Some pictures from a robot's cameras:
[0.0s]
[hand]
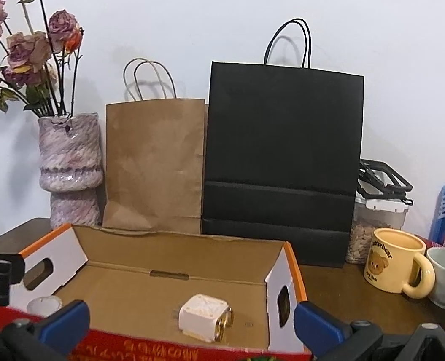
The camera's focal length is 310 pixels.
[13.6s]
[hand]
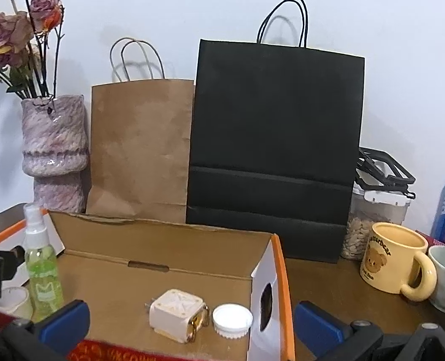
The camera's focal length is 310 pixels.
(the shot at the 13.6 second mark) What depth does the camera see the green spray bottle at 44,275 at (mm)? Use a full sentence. The camera is separated from the green spray bottle at 44,275 by 254mm.
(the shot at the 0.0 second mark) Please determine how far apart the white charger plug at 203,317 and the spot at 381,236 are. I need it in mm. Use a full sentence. The white charger plug at 203,317 and the spot at 381,236 are 344mm apart.
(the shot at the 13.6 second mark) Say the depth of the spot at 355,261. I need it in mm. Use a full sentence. Along the camera's viewing axis, the spot at 355,261 is 488mm out.
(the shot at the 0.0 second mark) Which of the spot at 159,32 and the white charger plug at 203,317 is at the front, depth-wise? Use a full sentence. Of the spot at 159,32 and the white charger plug at 203,317, the camera is closer to the white charger plug at 203,317.
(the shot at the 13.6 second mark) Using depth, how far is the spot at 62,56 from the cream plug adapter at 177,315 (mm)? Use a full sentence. Going straight from the spot at 62,56 to the cream plug adapter at 177,315 covers 595mm.
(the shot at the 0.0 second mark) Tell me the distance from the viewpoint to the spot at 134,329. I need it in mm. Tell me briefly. The depth of the spot at 134,329 is 316mm.
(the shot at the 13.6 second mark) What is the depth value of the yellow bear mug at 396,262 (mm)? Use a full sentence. The yellow bear mug at 396,262 lies at roughly 383mm from the camera.
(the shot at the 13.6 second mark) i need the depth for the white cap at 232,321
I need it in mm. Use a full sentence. From the look of it, the white cap at 232,321 is 293mm from the camera.
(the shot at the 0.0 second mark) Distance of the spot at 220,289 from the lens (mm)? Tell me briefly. The camera depth at the spot at 220,289 is 419mm.
